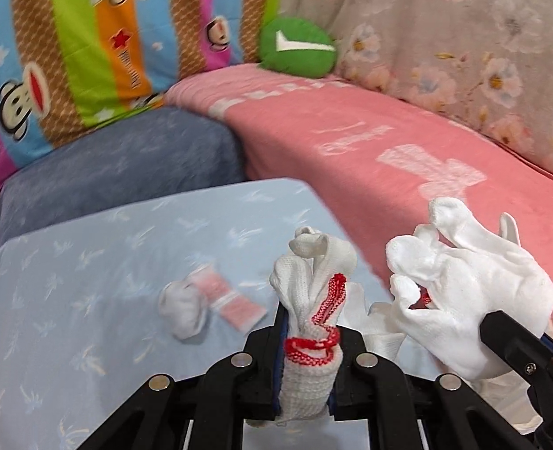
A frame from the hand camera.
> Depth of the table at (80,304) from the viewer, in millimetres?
Approximately 289 millimetres.
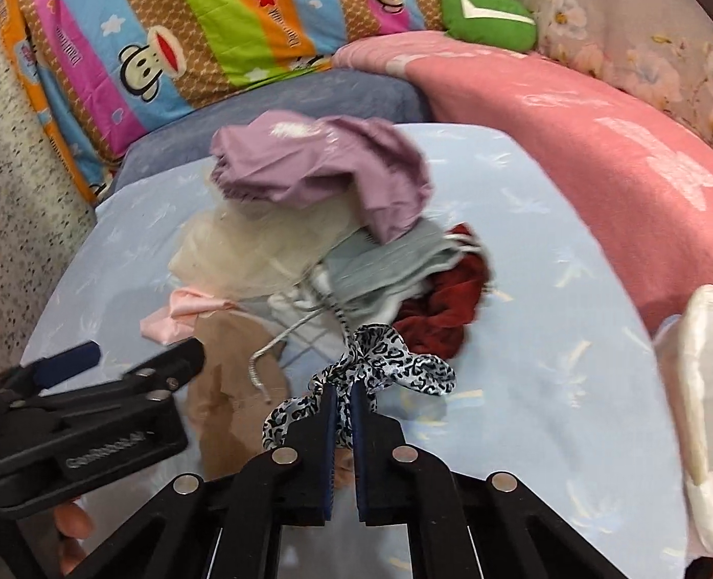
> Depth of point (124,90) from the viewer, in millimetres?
Approximately 543 millimetres.
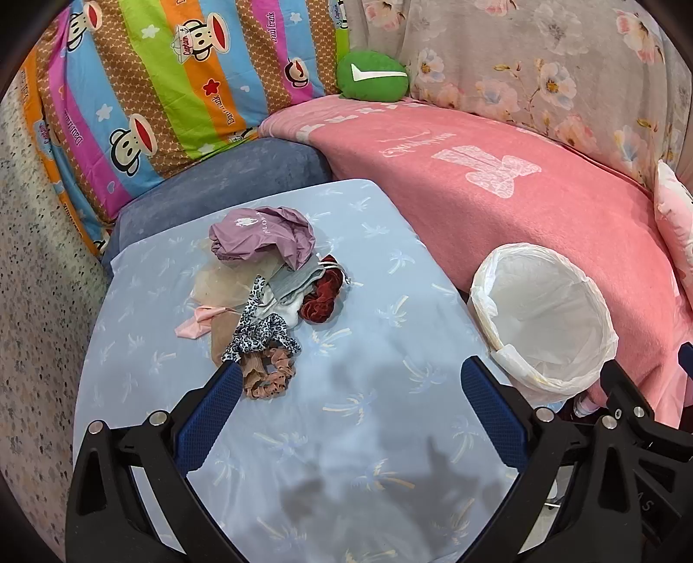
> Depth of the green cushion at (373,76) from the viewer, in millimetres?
Approximately 972 millimetres.
